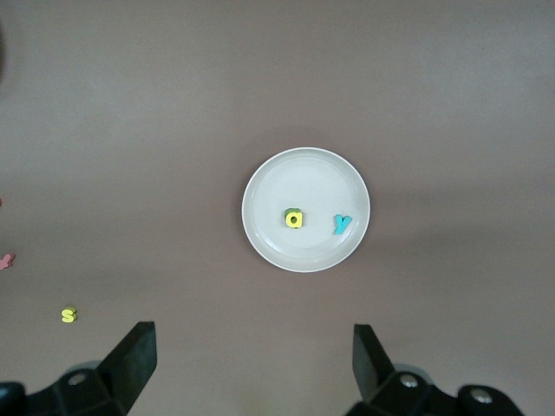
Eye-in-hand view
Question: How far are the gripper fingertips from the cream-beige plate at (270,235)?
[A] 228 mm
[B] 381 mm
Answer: [B] 381 mm

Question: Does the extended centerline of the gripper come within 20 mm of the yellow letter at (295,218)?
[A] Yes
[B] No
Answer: [B] No

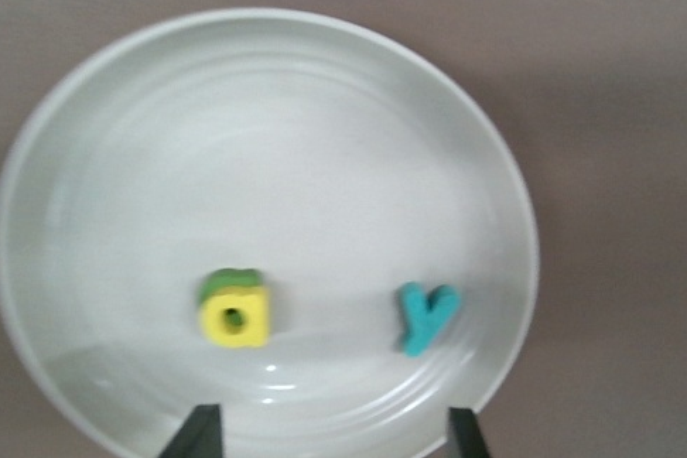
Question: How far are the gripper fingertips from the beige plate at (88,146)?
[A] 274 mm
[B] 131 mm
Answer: [B] 131 mm

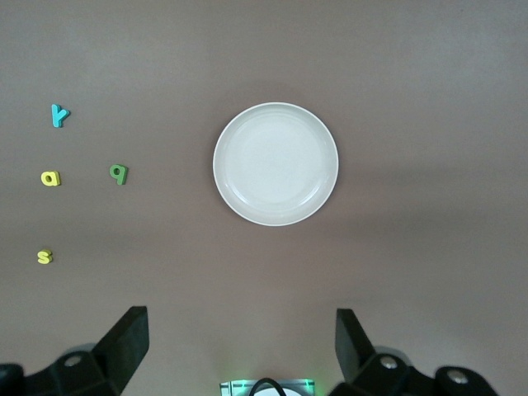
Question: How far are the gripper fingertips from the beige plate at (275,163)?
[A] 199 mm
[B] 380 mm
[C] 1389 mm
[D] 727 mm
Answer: [B] 380 mm

